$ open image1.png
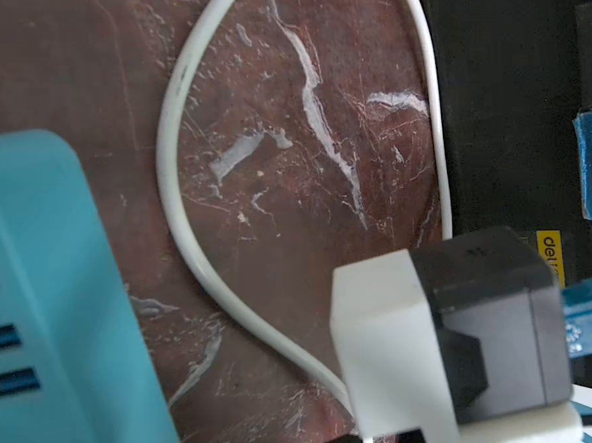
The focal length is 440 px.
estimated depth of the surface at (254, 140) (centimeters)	20.6
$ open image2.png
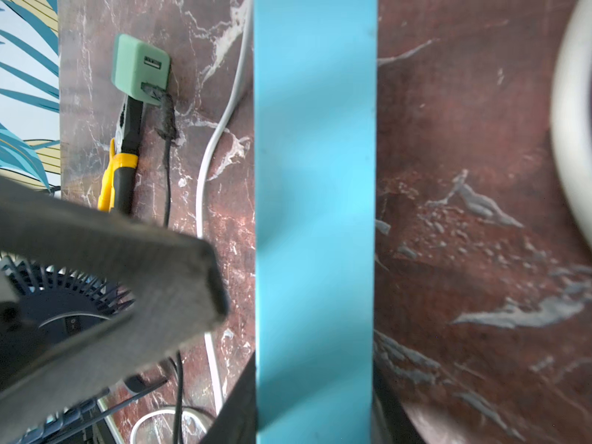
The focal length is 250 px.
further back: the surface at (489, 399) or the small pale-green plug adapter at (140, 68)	small pale-green plug adapter at (140, 68)
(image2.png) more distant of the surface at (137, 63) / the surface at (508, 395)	surface at (137, 63)
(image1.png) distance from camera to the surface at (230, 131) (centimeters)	19.8
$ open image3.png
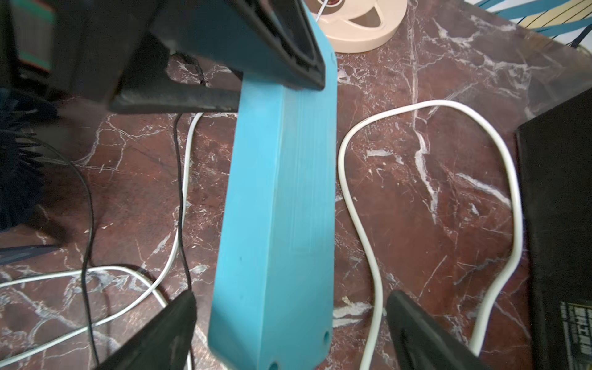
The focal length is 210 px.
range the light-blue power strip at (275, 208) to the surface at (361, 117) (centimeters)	23.6
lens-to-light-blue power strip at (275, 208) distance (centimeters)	8.5
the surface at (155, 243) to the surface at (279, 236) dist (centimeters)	18.2
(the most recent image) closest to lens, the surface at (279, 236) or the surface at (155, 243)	surface at (279, 236)
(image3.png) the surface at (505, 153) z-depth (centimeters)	27.3
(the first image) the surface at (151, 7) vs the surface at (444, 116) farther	surface at (444, 116)
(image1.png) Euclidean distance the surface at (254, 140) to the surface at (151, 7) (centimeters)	6.3
